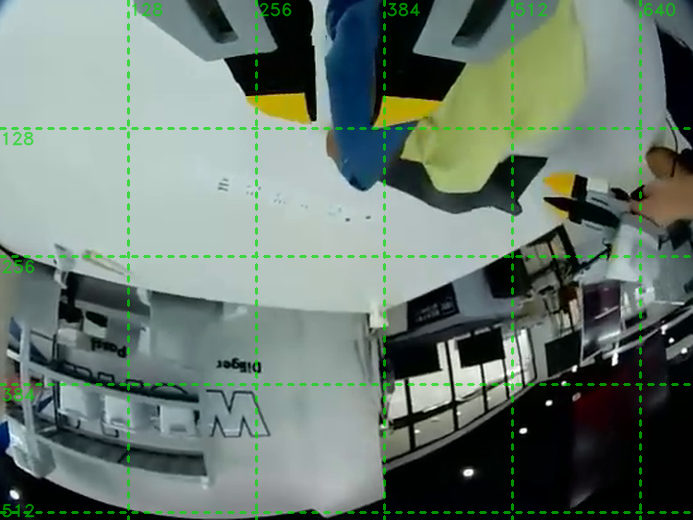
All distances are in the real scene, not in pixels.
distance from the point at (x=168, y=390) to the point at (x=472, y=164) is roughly 9 ft
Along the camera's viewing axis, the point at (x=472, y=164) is 1 ft out.
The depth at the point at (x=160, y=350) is 4 ft.
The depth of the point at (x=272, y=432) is 7 ft.
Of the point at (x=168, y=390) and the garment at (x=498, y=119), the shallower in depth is the garment at (x=498, y=119).
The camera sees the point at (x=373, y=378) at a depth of 8 ft.
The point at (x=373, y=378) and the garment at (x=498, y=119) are 8 ft apart.
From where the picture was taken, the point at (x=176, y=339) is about 5 ft away.
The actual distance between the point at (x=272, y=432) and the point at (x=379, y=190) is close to 8 ft.
